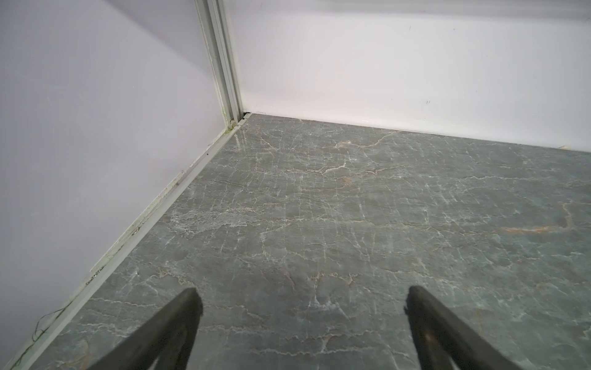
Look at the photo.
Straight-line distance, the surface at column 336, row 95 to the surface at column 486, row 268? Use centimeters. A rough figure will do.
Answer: I'd say 34 centimeters.
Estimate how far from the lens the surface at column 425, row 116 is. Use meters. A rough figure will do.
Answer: I'd estimate 0.40 meters.
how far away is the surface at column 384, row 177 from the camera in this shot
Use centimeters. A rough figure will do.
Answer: About 30 centimeters.
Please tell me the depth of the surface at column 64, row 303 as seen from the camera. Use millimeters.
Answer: 202 millimeters, roughly.
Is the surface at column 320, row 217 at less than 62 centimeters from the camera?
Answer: Yes
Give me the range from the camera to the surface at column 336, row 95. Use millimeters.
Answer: Close to 417 millimeters.
